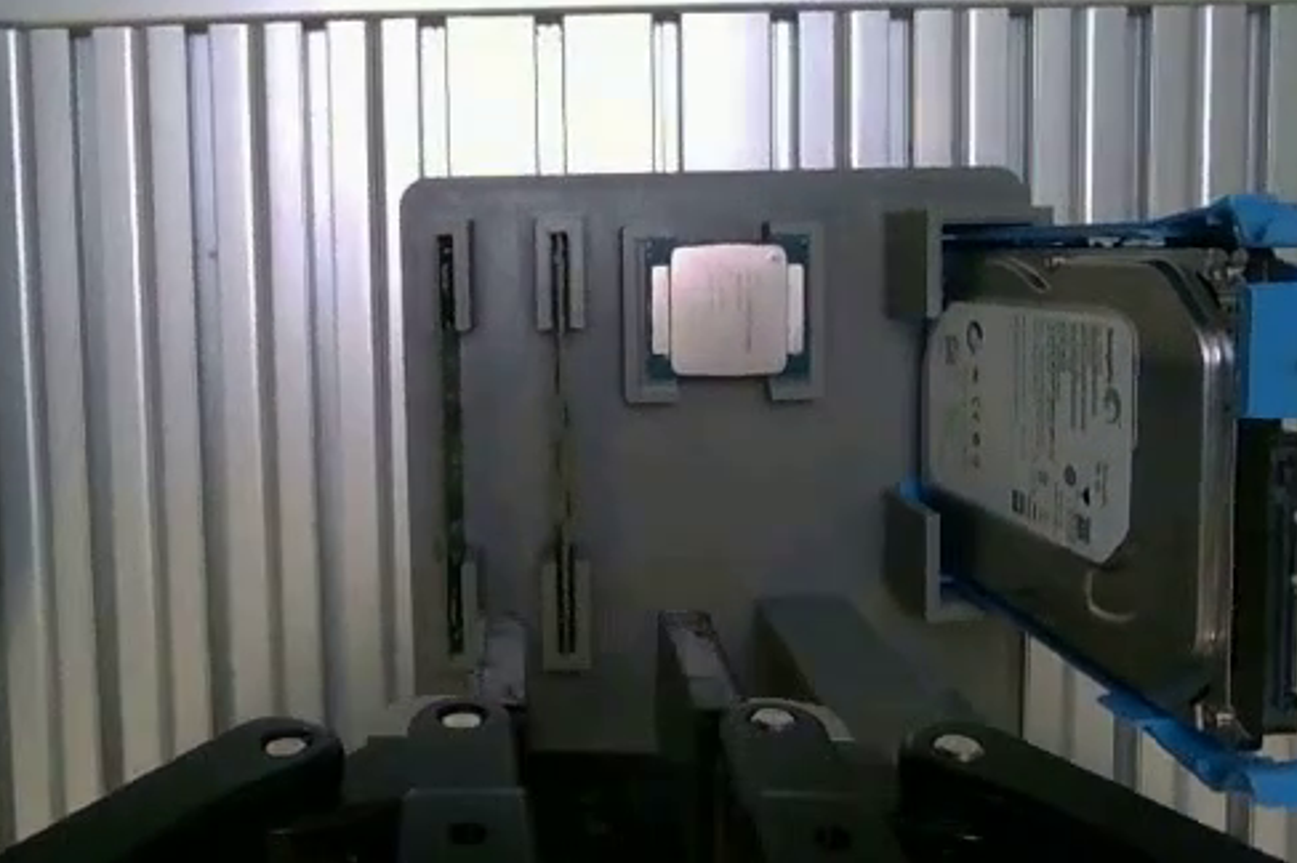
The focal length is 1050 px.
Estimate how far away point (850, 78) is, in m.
0.355
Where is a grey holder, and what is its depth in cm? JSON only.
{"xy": [731, 526], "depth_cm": 35.4}
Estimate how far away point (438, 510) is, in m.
0.357
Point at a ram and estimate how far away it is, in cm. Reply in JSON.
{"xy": [456, 446], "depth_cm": 35.4}
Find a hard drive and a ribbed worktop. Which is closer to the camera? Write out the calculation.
Hard drive: pixel (1063, 446), depth ≈ 25.7 cm
Ribbed worktop: pixel (201, 342), depth ≈ 36.7 cm
Compare the depths: 25.7 < 36.7
Answer: hard drive
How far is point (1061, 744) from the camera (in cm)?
36.7
